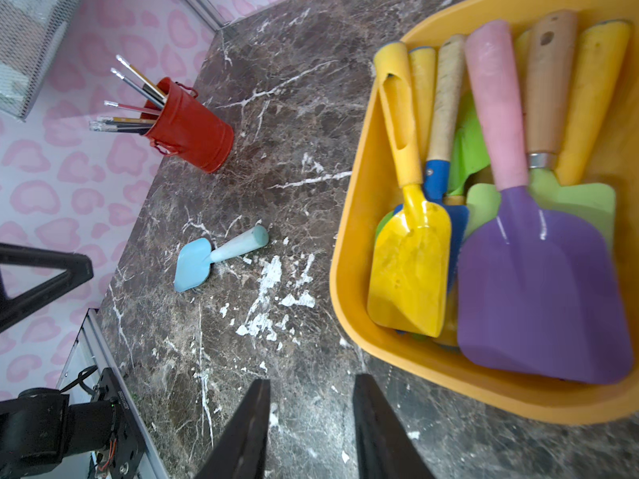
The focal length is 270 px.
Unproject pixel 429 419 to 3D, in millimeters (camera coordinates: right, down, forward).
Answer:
(80, 124, 202)

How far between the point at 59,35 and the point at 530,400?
27.33 inches

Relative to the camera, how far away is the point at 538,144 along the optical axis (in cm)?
17.2

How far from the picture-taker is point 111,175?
1.948 feet

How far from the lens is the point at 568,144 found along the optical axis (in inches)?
6.84

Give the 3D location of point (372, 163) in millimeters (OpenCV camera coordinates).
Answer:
(43, -59, 225)

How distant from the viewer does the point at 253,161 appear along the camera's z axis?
0.412 metres

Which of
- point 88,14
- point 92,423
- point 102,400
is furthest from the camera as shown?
point 88,14

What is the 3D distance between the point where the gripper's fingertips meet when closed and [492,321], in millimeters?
126

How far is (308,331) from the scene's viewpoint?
0.908 feet

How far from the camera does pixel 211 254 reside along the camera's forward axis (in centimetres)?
38.0

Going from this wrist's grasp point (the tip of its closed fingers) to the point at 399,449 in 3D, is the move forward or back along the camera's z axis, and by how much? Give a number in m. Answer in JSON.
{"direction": "back", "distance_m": 0.030}

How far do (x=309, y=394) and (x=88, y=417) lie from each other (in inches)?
14.68

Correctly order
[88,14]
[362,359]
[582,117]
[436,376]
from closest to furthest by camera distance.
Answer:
[436,376], [582,117], [362,359], [88,14]

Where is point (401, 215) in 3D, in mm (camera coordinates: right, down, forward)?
(65, -18, 220)

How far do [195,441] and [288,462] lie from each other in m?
0.147

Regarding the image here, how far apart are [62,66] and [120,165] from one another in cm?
19.1

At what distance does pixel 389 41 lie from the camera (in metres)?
0.326

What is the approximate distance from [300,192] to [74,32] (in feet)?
1.897

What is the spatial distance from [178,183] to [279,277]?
1.174 ft

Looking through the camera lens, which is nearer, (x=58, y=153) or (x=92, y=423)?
(x=92, y=423)

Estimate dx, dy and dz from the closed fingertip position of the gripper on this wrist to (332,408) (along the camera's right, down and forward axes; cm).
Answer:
(1.6, 9.1, 14.7)

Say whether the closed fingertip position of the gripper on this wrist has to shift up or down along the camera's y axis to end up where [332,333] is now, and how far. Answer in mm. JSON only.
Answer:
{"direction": "down", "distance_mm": 35}

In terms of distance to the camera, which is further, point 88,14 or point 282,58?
point 88,14

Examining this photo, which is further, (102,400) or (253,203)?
(102,400)

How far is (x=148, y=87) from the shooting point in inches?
15.89

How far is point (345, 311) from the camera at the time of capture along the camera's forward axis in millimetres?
190
